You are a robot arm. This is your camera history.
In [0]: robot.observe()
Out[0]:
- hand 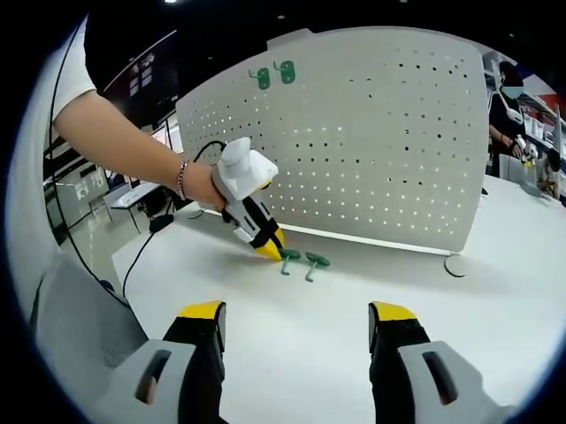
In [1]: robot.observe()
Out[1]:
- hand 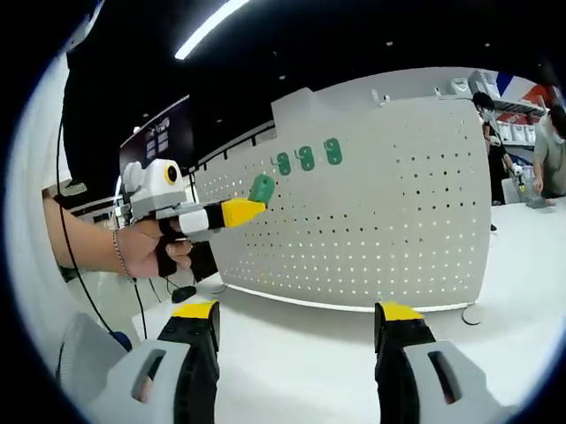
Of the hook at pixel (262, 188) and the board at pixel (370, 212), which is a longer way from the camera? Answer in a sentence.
Of the hook at pixel (262, 188) and the board at pixel (370, 212), the more remote from the camera is the board.
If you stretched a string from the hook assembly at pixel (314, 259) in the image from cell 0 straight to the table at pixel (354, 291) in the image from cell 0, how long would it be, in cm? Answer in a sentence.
The 3D distance between the hook assembly at pixel (314, 259) in the image from cell 0 and the table at pixel (354, 291) in the image from cell 0 comes to 9.0cm.
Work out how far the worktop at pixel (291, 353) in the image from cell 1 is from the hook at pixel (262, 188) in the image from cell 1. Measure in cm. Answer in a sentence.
The Euclidean distance from the worktop at pixel (291, 353) in the image from cell 1 to the hook at pixel (262, 188) in the image from cell 1 measures 28.2cm.
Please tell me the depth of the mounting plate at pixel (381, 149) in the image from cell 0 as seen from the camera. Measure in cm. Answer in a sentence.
The z-distance from the camera to the mounting plate at pixel (381, 149) in the image from cell 0 is 24.6cm.
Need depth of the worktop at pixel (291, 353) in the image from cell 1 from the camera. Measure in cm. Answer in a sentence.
The worktop at pixel (291, 353) in the image from cell 1 is at a depth of 26.6cm.
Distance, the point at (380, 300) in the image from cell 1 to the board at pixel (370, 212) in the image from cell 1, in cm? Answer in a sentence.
The distance separating the point at (380, 300) in the image from cell 1 and the board at pixel (370, 212) in the image from cell 1 is roughly 18.0cm.
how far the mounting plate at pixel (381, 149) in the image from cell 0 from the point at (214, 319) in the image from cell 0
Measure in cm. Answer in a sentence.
As the crow flies, the mounting plate at pixel (381, 149) in the image from cell 0 to the point at (214, 319) in the image from cell 0 is 28.4cm.
